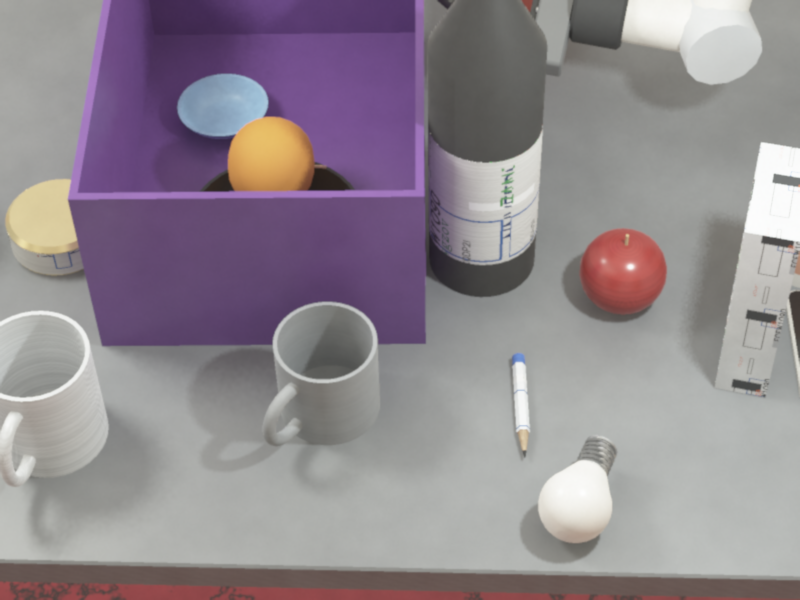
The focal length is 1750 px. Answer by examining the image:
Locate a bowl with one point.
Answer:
(222, 105)

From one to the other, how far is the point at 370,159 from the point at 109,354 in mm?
297

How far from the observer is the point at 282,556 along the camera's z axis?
127.3cm

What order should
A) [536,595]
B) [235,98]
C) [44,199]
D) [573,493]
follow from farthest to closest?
[536,595] > [235,98] > [44,199] > [573,493]

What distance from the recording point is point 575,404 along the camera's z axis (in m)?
1.358

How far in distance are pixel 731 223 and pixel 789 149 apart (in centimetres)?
20.4

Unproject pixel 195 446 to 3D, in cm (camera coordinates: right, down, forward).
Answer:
(-15.6, 11.2, 133.8)

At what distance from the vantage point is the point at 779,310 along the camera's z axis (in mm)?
1280

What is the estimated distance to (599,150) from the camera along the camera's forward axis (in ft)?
5.047

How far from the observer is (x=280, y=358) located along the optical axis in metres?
1.293

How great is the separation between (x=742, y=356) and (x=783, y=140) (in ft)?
0.959

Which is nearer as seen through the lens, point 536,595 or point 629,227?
point 629,227

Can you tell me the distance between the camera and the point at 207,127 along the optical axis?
1.556 m

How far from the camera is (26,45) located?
5.389 ft

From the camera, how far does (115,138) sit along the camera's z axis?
1436mm

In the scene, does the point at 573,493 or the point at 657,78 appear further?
the point at 657,78

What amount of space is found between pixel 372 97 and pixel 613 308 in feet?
1.098

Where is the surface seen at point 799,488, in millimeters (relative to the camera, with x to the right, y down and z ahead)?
(298, 140, 1303)
